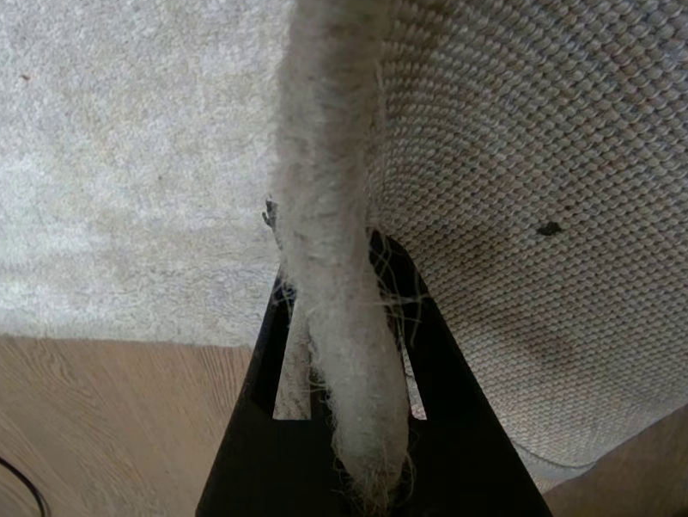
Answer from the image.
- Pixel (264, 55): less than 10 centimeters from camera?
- no
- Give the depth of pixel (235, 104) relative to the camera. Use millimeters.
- approx. 279 millimeters
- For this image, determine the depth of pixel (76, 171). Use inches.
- approx. 12.6 inches
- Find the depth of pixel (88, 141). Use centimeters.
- approx. 30.5 centimeters
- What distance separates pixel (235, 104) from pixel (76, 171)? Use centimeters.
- approx. 11.3 centimeters
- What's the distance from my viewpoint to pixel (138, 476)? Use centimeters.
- approx. 58.4 centimeters
